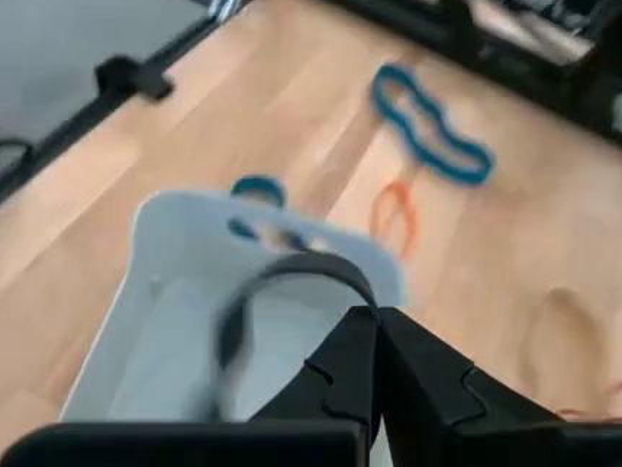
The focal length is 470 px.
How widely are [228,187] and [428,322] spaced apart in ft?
0.57

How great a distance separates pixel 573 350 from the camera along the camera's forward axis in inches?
13.06

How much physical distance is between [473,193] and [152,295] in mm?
274

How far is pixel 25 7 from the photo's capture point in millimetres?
1639

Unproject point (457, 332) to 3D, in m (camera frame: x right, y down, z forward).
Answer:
(0.101, 0.069, 0.320)

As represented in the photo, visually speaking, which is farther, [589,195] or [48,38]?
[48,38]

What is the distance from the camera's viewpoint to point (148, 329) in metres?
0.27

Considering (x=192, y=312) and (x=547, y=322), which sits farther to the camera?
(x=547, y=322)

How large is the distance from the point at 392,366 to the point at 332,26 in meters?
0.48

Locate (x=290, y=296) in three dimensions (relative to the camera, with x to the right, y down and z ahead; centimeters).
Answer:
(-1.3, 4.1, 30.1)

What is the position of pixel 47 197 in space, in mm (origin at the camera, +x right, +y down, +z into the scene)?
(-174, -23, 314)

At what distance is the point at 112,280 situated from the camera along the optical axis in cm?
29.0

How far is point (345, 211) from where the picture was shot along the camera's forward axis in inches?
14.18

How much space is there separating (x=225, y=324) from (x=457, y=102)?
330 millimetres

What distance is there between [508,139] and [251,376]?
33.9cm

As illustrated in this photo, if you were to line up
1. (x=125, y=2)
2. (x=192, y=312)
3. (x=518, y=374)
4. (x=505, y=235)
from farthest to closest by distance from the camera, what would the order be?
(x=125, y=2) > (x=505, y=235) > (x=518, y=374) > (x=192, y=312)

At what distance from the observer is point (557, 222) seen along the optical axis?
403 mm

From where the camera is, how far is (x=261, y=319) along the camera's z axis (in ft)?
0.96

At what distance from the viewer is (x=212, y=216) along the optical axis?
0.25 m

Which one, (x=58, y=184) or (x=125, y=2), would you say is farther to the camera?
(x=125, y=2)

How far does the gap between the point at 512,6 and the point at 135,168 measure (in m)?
0.53

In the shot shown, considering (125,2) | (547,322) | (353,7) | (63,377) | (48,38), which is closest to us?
(63,377)

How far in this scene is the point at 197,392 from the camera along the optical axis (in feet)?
0.86
